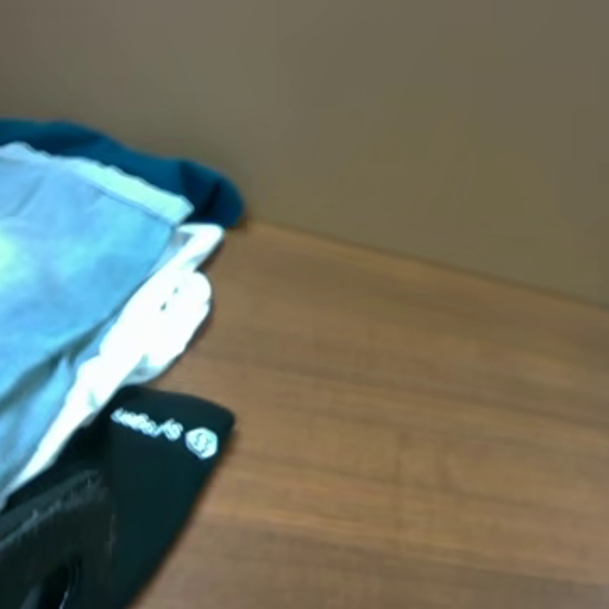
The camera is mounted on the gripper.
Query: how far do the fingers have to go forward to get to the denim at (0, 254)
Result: 283 millimetres in the pointing direction.
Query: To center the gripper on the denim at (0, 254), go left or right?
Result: Left!
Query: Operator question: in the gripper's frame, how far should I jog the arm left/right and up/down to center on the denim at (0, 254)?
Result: Go 266 millimetres left and 62 millimetres down.
